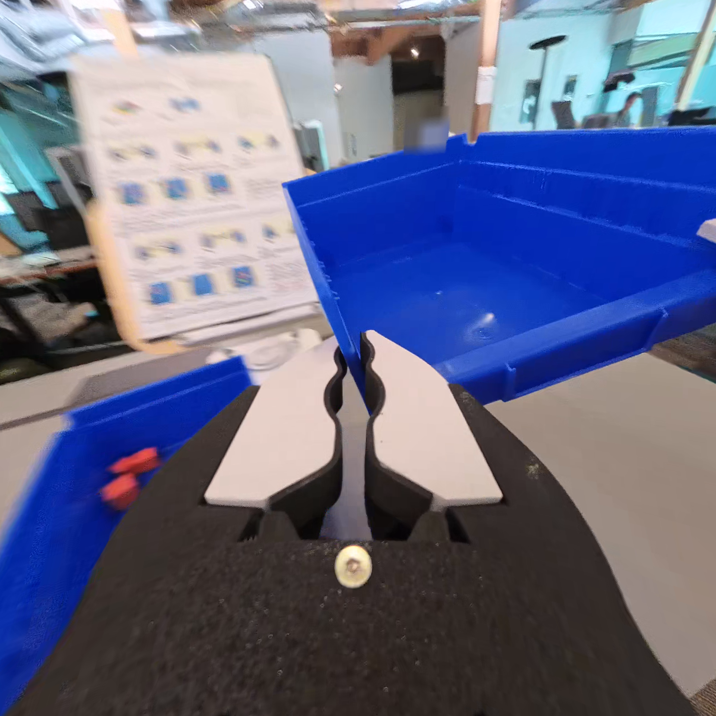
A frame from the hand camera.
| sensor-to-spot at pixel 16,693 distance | 7.8 in |
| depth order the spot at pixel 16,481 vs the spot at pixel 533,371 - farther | the spot at pixel 16,481 |
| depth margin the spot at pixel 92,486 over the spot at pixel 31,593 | 4.4 in |
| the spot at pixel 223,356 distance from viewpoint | 24.6 in |
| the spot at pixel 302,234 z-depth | 7.1 in |
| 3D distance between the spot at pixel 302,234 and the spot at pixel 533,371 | 5.7 in |
